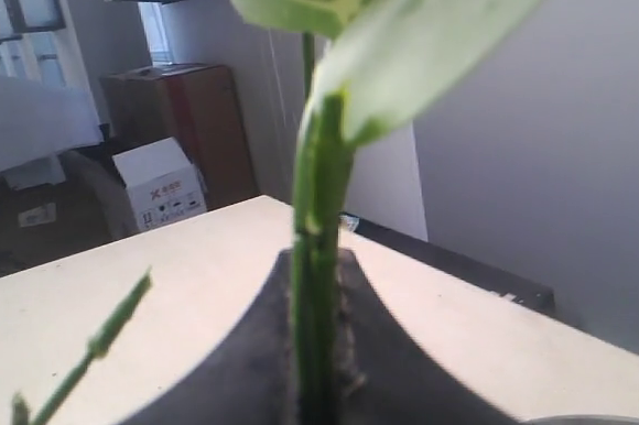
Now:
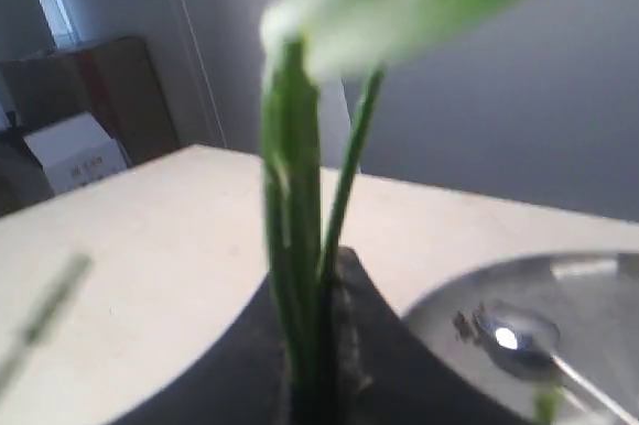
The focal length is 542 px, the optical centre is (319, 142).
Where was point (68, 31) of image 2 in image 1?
[165, 50]
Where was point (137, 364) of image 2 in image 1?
out of view
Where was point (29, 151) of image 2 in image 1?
[115, 170]
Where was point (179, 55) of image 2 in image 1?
[261, 87]
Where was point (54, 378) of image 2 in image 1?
out of view
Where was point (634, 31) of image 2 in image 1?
out of view
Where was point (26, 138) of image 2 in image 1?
[115, 157]
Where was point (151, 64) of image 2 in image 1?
[235, 92]
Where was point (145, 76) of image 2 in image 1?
[229, 104]
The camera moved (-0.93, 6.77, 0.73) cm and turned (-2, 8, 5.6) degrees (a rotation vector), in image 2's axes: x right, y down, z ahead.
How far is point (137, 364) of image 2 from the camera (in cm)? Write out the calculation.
Same point in image 1: out of view, so can't triangulate
Estimated depth ≈ 36.7 cm
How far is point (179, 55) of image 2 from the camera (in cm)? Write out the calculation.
Same point in image 1: (261, 87)
Lens distortion: small
Without the rotation = (261, 87) rotated by (2, -8, -5.6) degrees = (176, 76)
Shift in y = 76 - 55 = 21 px
Pixels from centre = 76 - 142 = -66 px
Depth = (focal length * move down - pixels from centre * move ahead) / shift = (542 * 6.77 - (-66) * 0.73) / 21 = (3669.34 - (-48.18)) / 21 = 3717.52 / 21 = 177.0 cm
